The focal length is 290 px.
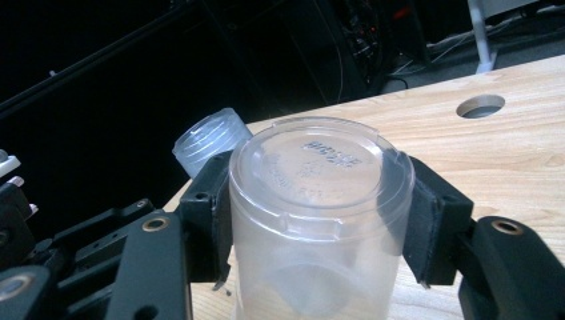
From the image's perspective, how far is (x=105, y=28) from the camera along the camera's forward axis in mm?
1106

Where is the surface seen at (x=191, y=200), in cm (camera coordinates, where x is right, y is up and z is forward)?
(-2.2, -1.0, 7.1)

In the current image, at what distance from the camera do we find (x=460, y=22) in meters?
1.783

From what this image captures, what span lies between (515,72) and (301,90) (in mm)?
1284

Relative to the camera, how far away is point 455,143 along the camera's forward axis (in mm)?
327

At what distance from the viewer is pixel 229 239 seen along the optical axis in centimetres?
8.5

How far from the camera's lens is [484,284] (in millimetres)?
64

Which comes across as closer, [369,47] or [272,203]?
[272,203]

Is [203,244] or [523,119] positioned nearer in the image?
[203,244]

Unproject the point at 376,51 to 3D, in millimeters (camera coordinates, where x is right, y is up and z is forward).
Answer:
(606, 695, 1854)

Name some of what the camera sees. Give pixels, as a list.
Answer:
- upside-down clear plastic cup (320, 200)

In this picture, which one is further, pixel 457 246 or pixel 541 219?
pixel 541 219

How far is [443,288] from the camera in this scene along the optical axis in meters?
0.216

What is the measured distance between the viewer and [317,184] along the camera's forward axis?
79 mm

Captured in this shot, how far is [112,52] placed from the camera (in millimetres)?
1084

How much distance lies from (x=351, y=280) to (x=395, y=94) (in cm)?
47.0

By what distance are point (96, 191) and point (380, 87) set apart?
1617 millimetres

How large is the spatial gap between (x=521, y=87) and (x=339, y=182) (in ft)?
1.264
